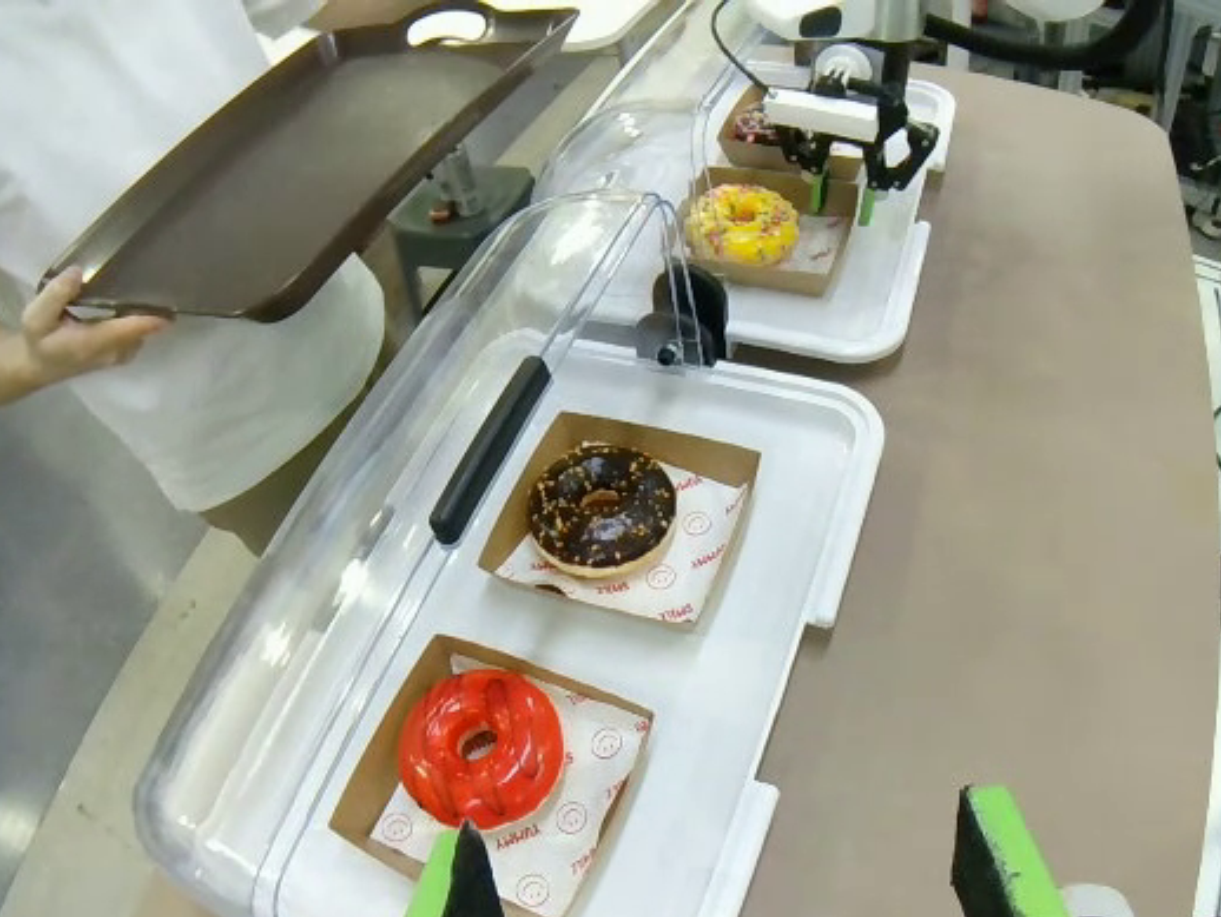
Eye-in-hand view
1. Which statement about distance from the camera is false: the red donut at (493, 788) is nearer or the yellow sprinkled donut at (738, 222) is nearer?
The yellow sprinkled donut is nearer
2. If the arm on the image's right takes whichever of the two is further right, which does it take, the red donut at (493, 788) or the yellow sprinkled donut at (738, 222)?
The yellow sprinkled donut
